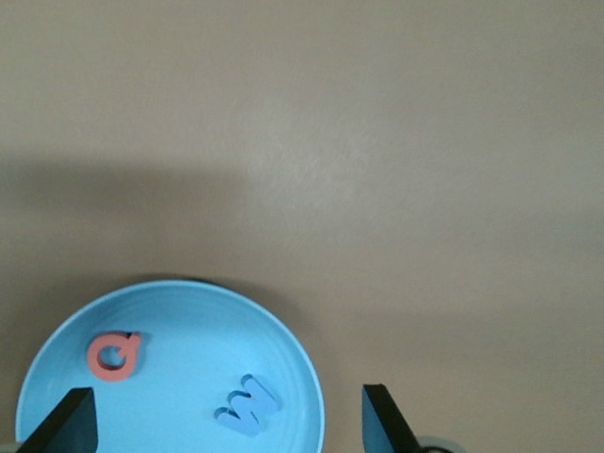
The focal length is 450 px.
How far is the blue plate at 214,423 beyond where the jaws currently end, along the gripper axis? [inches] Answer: 5.4in.
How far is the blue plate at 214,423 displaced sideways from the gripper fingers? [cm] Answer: Left by 1.9cm.
